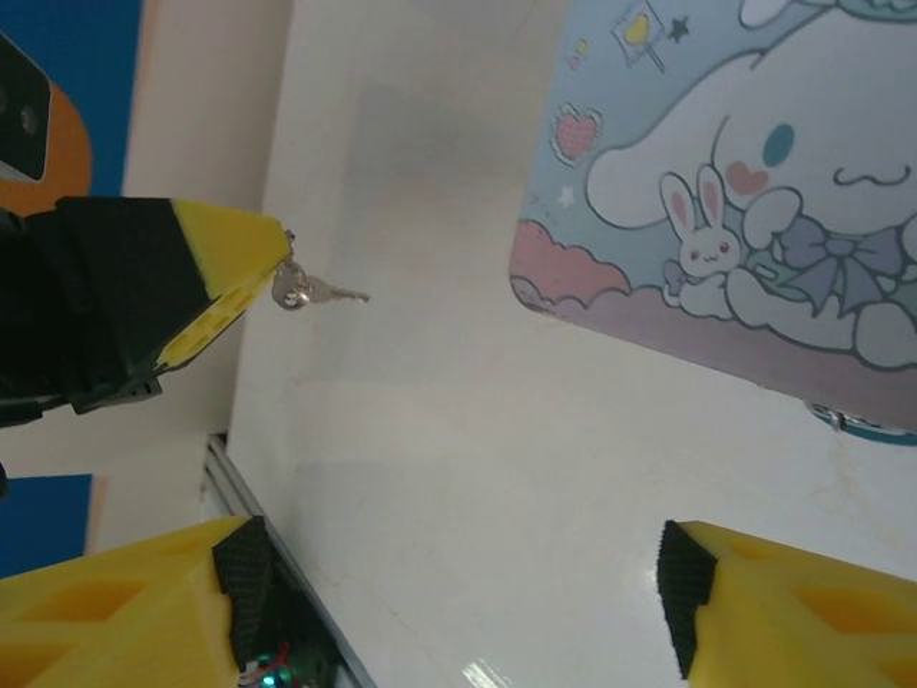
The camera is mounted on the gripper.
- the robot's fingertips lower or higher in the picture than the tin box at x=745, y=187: lower
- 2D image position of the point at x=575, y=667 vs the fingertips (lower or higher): lower
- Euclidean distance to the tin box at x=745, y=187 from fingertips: 0.090 m
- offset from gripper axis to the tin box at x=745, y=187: right 0.058 m, up 0.049 m
